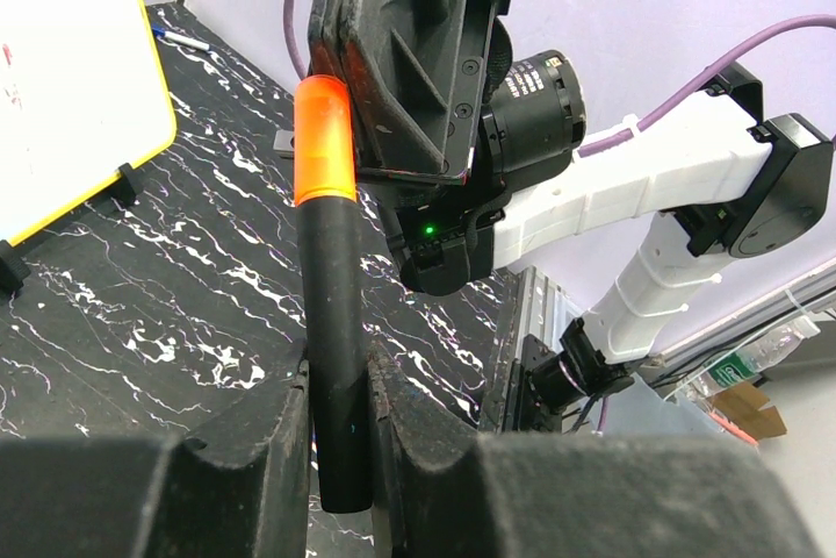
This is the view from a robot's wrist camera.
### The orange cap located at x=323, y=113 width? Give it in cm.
1.5 centimeters

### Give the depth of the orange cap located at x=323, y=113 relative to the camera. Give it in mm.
131 millimeters

